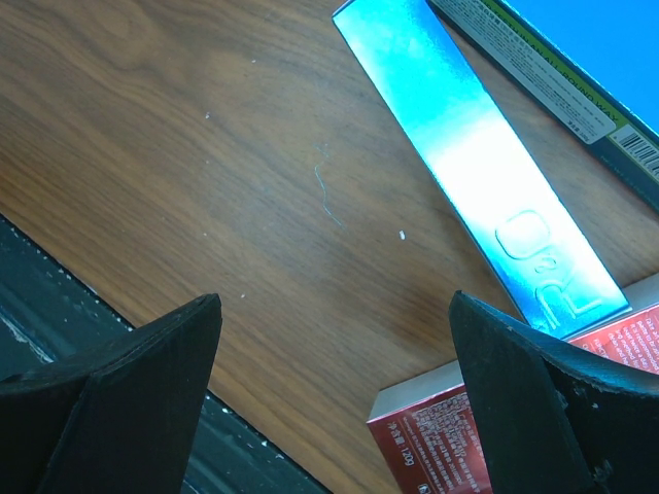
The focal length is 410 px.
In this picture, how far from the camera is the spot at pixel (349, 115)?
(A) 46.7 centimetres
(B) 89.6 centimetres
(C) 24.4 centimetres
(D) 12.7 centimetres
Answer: C
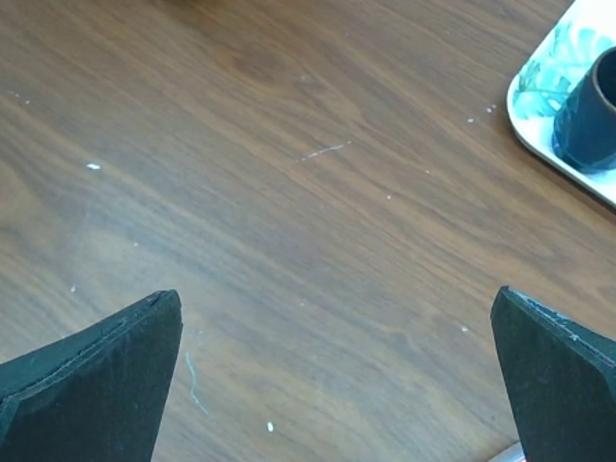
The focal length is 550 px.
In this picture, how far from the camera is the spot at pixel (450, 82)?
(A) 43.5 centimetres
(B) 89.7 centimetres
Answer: A
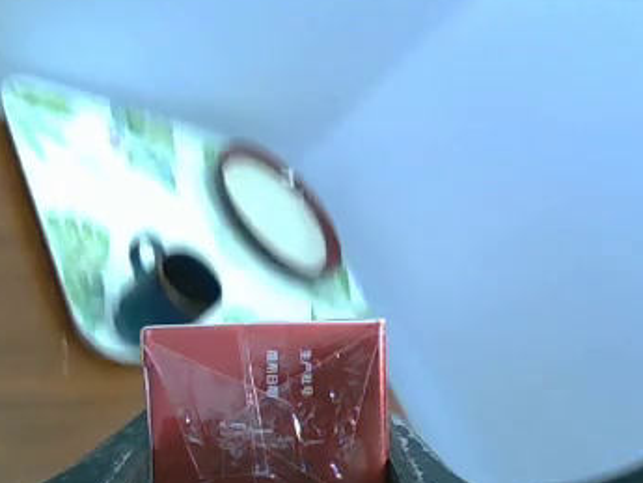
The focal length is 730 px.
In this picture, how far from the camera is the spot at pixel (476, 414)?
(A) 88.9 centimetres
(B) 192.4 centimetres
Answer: A
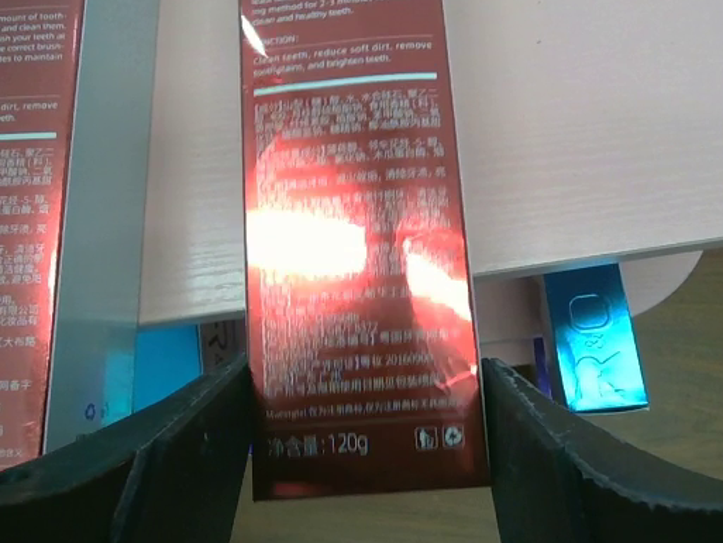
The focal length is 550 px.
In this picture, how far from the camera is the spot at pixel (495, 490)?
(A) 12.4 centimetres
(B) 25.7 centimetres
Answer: A
